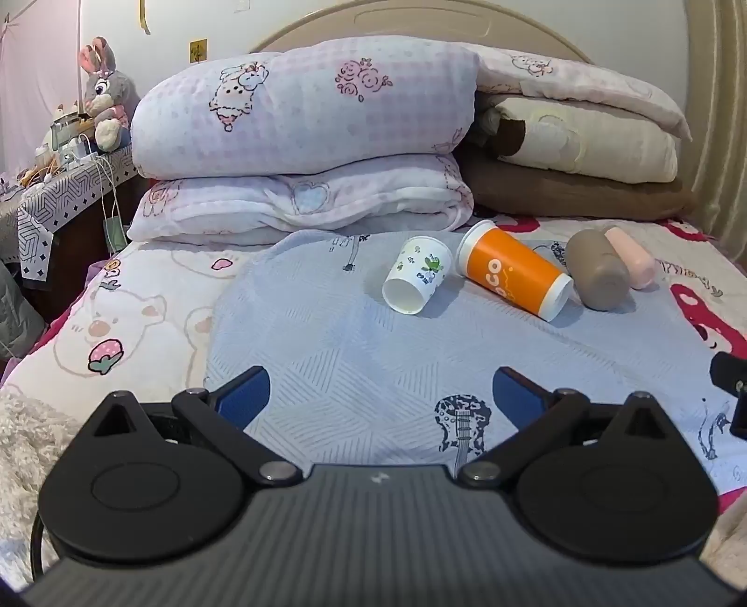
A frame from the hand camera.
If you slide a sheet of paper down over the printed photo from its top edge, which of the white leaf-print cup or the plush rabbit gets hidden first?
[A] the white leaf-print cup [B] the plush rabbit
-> [B]
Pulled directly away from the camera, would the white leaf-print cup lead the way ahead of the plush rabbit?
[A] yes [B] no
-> [B]
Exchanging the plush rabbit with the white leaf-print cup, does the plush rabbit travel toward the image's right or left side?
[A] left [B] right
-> [B]
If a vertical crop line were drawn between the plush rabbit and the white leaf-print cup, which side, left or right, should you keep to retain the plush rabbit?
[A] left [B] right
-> [A]
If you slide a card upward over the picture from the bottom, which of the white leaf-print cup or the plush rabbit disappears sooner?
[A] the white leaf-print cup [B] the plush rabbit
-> [A]
